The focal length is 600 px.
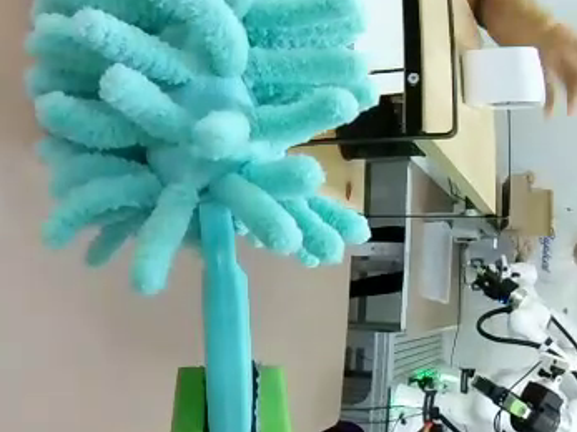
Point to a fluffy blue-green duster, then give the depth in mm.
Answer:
(193, 54), 115 mm

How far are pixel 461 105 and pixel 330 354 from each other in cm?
74.1

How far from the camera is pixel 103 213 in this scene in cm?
12.1

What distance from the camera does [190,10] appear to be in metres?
0.108

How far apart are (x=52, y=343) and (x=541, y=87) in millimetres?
501

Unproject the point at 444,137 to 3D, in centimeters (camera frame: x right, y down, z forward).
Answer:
(10.4, -5.2, 38.8)

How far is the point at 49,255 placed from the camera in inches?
20.59

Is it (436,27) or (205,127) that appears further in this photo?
(436,27)

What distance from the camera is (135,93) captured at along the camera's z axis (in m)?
0.107

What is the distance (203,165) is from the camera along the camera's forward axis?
0.117m

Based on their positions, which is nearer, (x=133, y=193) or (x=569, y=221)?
(x=133, y=193)

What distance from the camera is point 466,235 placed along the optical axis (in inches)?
106.31

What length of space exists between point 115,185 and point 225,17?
0.132 ft

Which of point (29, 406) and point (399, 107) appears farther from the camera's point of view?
point (29, 406)

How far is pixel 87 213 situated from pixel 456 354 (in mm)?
3426

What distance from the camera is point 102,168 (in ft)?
0.400

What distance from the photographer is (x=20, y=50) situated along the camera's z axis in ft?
1.602

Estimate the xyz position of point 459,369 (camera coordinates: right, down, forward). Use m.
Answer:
(0.908, 0.786, 3.002)
